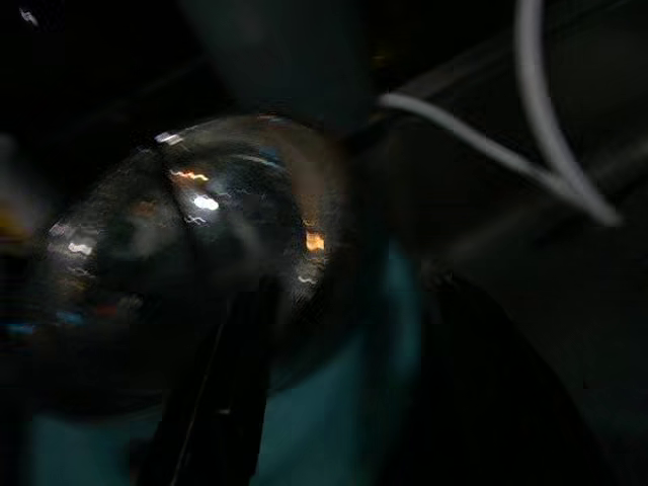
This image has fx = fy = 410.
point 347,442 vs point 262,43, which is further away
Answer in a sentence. Comparing point 347,442 with point 262,43, the object at greater depth is point 262,43.
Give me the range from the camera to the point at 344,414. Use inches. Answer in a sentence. Looking through the camera, the point at 344,414 is about 6.2 inches away.
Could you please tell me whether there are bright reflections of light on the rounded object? Yes, there are.
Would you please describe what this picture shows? It is a dark, blurry close-up of a shiny rounded object with a teal area below it, dark gripper fingers in front, and a pale cord at the upper right.
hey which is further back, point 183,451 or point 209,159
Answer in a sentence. Of the two, point 183,451 and point 209,159, the farther is point 209,159.
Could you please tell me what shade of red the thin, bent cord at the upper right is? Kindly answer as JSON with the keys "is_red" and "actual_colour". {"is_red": false, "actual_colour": "white or light grey"}
